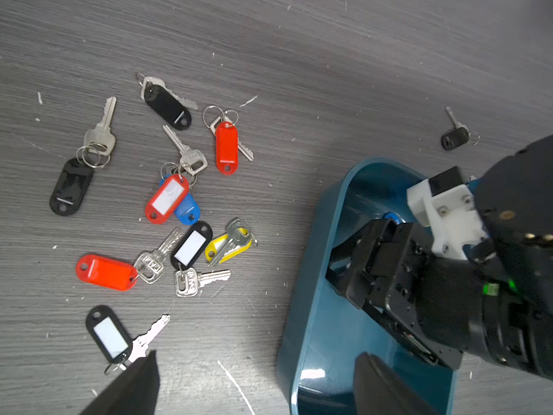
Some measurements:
- If you stuck a marker halfway between the red-tagged key near (101, 271) and the red tag near (227, 161), which side of the marker would the red tag near (227, 161) be on, left or right?
= right
- If a person has spotted the bare silver key near (98, 135), is looking rightward in the picture the right advice for finding the red tag near (227, 161)?
= yes
- Which side of the bare silver key near (98, 135) do I put my fingers on to slide it closer to the gripper, right or left, in the camera view?
= left
- If the picture were flipped upside down, would the red tag near (227, 161) be above the red-tagged key near (101, 271)?
= no
